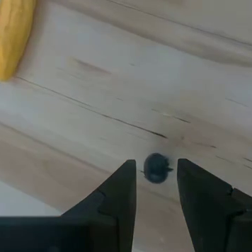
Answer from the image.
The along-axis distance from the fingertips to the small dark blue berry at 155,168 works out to 1.0 cm.
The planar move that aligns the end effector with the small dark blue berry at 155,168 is 0.0 cm to the left and 0.6 cm down.
